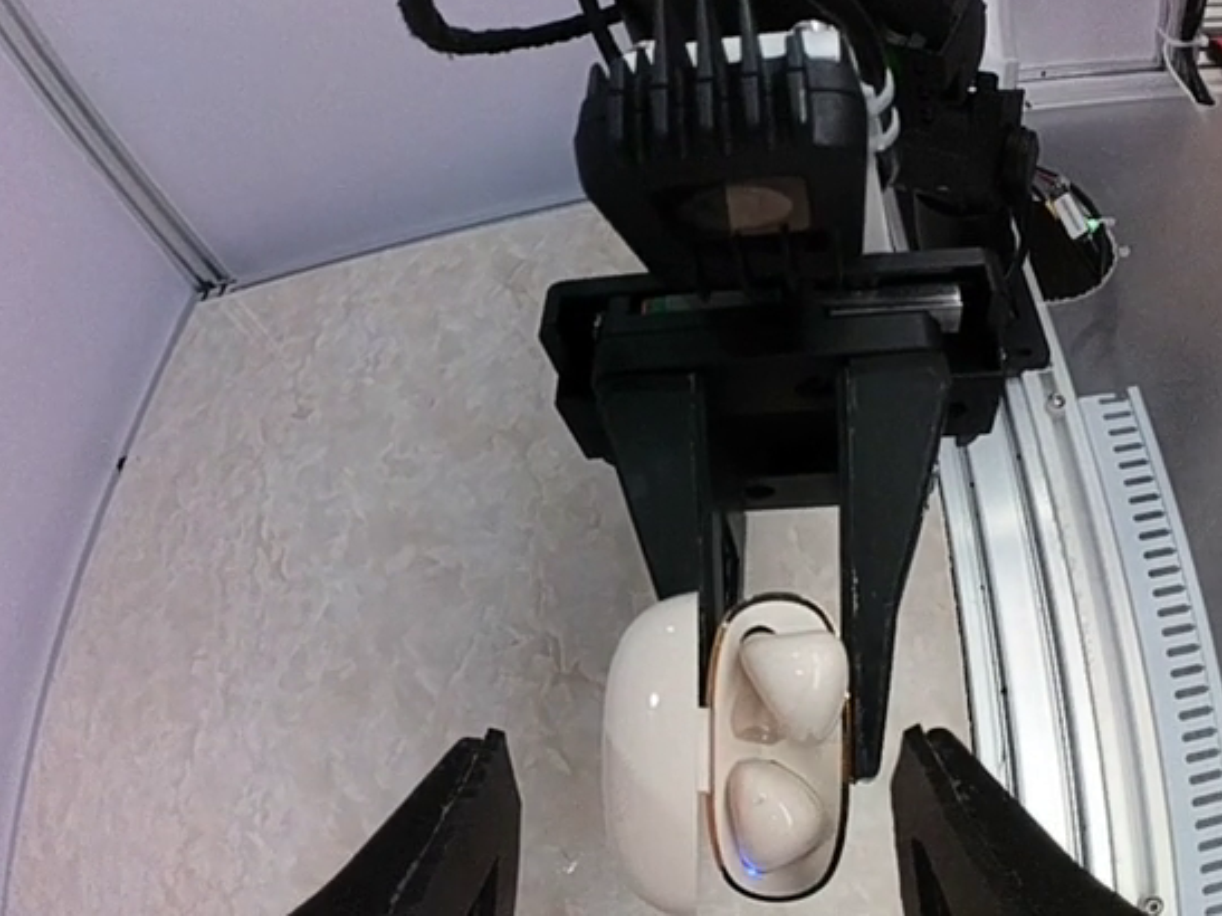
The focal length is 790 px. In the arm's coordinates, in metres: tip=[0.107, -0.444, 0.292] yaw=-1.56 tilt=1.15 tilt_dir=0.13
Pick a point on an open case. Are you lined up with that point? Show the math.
Open case: at (646, 760)
Where the gripper would land if it went straight down: (730, 789)
Offset right in the picture: about -0.010 m
Offset up in the picture: about 0.004 m
Picture right, in the arm's axes = (cos(yaw), sin(yaw)) = (cos(-1.56), sin(-1.56)) = (0.011, -1.000)
Picture up, in the arm's axes = (-sin(yaw), cos(yaw)) = (1.000, 0.011)
Move = offset right * picture right + offset up * picture up = -0.010 * (0.011, -1.000) + 0.004 * (1.000, 0.011) = (0.004, 0.010) m
Goal = tip + move = (0.107, -0.444) + (0.004, 0.010) = (0.111, -0.434) m
Distance to move = sqrt(0.004^2 + 0.010^2) = 0.011 m
Lined up (within 0.02 m)? 0.011 < 0.02, so yes
